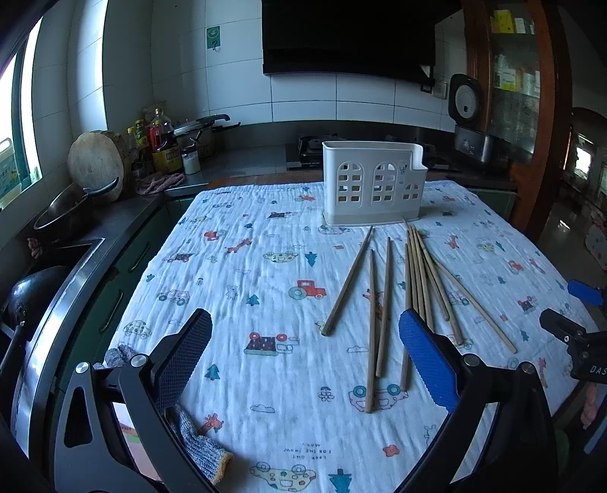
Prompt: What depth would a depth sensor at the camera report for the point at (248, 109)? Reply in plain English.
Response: In camera coordinates, the point at (248, 109) has a depth of 102.3 centimetres.

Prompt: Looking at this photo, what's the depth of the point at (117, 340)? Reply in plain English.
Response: The camera's distance to the point at (117, 340) comes out to 20.7 centimetres.

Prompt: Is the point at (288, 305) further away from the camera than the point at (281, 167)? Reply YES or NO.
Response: NO

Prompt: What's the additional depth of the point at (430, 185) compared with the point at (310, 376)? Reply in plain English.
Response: The distance from the camera to the point at (430, 185) exceeds that to the point at (310, 376) by 40.4 centimetres.

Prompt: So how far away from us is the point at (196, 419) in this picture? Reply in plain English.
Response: Looking through the camera, the point at (196, 419) is about 15.3 centimetres away.

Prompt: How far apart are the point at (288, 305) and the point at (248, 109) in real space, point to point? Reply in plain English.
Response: In the real scene, the point at (288, 305) and the point at (248, 109) are separated by 110.1 centimetres, point to point.

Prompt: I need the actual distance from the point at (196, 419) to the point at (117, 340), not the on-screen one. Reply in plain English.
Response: The vector from the point at (196, 419) to the point at (117, 340) has a length of 15.6 centimetres.

